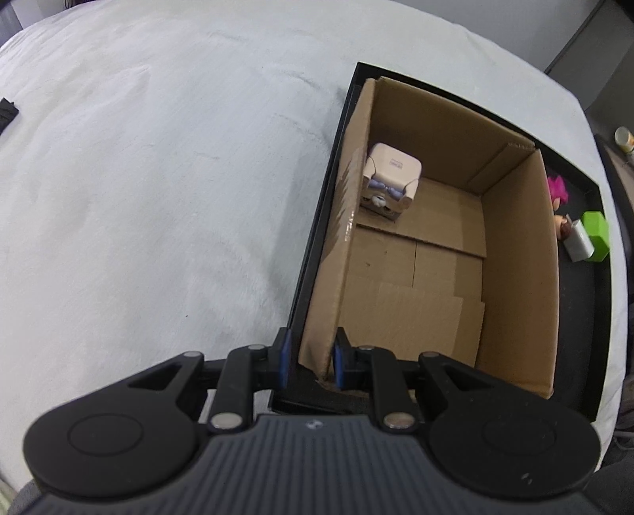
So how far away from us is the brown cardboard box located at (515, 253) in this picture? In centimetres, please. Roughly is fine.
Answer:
20 centimetres
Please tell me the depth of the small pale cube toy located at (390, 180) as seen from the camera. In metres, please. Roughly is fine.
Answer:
0.21 metres
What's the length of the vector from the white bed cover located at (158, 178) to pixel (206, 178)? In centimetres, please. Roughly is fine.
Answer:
5 centimetres
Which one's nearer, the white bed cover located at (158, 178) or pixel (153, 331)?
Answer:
pixel (153, 331)
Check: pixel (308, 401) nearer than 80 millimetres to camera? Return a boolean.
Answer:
false
